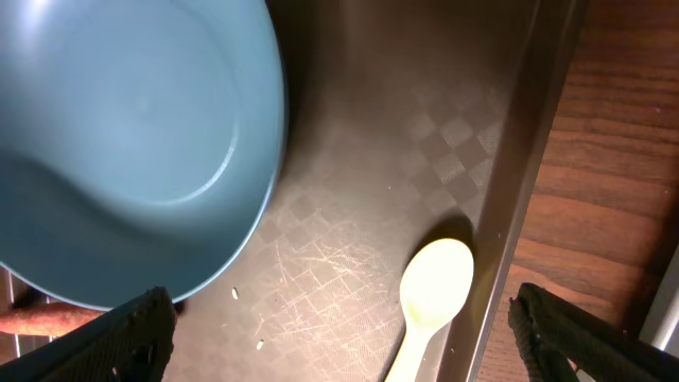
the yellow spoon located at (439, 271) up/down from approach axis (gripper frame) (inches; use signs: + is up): -1.4
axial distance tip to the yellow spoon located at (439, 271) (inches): 2.6
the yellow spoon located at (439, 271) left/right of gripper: right
